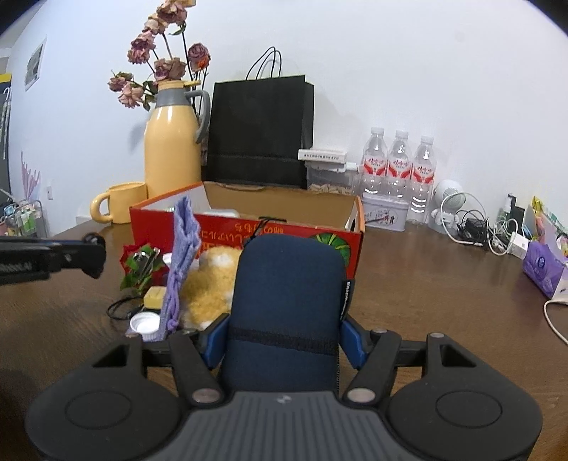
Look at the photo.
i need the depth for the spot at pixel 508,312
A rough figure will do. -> ~258 mm
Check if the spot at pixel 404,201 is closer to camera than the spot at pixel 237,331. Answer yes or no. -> No
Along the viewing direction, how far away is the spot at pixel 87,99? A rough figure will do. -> ~798 mm
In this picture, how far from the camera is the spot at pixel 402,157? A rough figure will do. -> ~567 mm
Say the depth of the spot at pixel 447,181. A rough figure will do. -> ~542 mm
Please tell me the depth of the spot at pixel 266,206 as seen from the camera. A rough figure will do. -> ~530 mm
